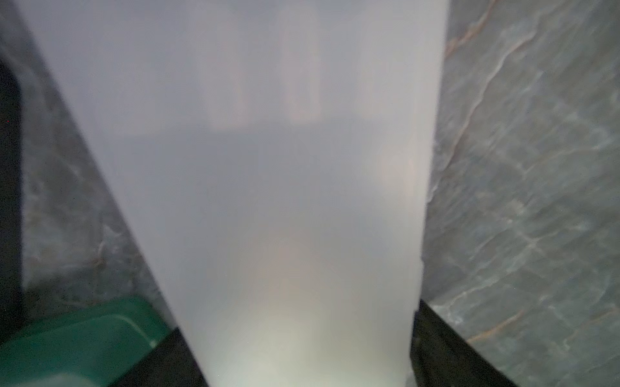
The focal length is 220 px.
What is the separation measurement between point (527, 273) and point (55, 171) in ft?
0.583

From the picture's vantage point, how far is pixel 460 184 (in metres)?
0.074

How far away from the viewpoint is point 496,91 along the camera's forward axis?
0.206 ft

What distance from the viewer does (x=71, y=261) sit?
86 millimetres

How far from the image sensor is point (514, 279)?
0.090 m

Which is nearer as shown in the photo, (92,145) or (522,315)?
(92,145)

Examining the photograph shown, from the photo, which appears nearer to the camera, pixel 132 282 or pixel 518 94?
pixel 518 94

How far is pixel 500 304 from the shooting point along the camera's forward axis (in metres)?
0.095

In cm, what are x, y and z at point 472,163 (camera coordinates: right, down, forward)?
(5.3, -0.8, 7.1)

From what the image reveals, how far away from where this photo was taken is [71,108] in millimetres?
66

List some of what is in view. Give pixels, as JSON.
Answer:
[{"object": "frosted pencil case", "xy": [268, 167]}]

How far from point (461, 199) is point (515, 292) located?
0.054 m

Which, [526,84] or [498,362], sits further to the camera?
[498,362]

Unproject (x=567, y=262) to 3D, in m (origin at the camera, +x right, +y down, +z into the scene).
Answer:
(0.102, 0.027, 0.086)

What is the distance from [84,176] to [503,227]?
148mm

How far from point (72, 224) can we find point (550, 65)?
0.529ft

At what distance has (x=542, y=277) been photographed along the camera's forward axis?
0.090m

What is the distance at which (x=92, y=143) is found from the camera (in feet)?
0.224
